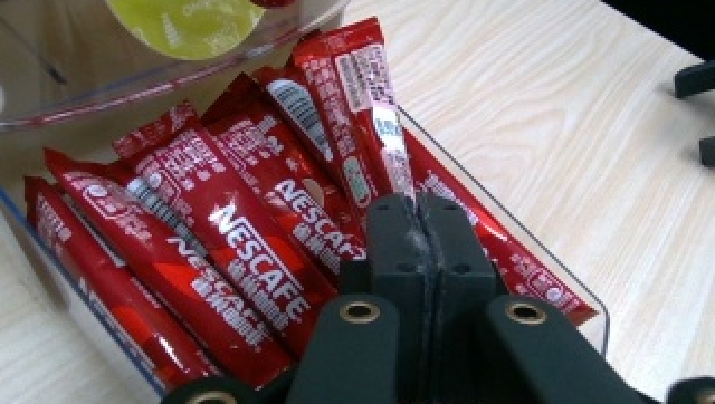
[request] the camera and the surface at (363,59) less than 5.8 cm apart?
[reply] No.
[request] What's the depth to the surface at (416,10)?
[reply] ~38.6 cm.
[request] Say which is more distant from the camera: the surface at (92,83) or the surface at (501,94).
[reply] The surface at (501,94).
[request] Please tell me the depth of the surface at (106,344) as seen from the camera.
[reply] ~13.7 cm.
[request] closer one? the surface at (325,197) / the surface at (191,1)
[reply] The surface at (191,1).
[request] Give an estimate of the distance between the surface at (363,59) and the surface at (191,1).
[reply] ~4.4 cm.
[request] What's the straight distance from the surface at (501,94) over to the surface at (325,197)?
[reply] ~22.1 cm.
